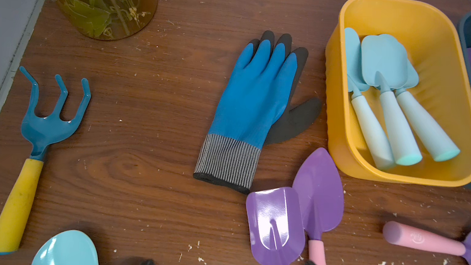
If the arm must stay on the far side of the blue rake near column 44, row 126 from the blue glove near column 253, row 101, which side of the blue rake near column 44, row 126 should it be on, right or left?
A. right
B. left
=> B. left
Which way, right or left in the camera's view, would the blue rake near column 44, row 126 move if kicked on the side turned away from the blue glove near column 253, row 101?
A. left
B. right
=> B. right
